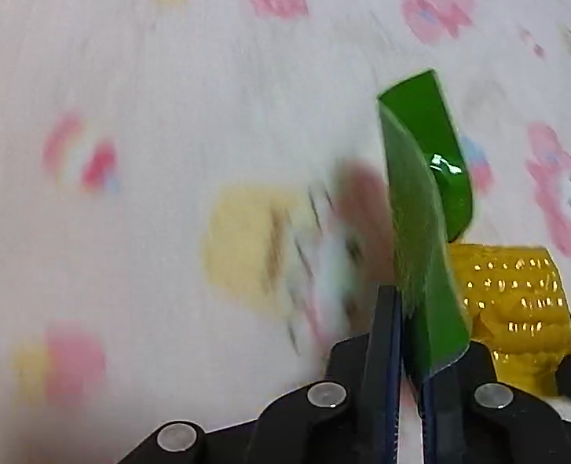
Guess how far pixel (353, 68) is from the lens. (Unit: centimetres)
approx. 20.6 centimetres
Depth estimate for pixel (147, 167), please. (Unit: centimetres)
approx. 14.5 centimetres
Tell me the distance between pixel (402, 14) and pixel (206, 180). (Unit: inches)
approx. 6.2 inches
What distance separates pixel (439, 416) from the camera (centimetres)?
approx. 7.8 centimetres
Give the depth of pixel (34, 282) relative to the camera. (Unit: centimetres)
approx. 11.8 centimetres
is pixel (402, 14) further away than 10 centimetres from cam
yes
